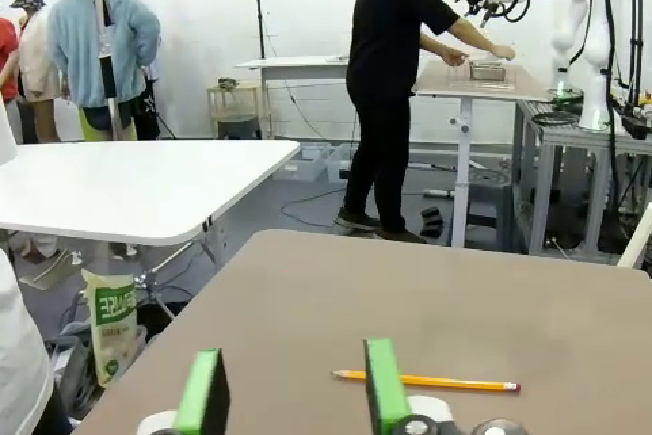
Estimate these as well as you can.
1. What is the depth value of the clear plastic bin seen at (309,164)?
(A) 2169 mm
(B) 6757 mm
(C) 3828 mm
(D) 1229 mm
C
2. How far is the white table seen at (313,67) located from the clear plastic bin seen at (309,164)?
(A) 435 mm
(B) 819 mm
B
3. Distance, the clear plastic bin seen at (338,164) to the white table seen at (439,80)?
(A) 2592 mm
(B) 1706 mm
B
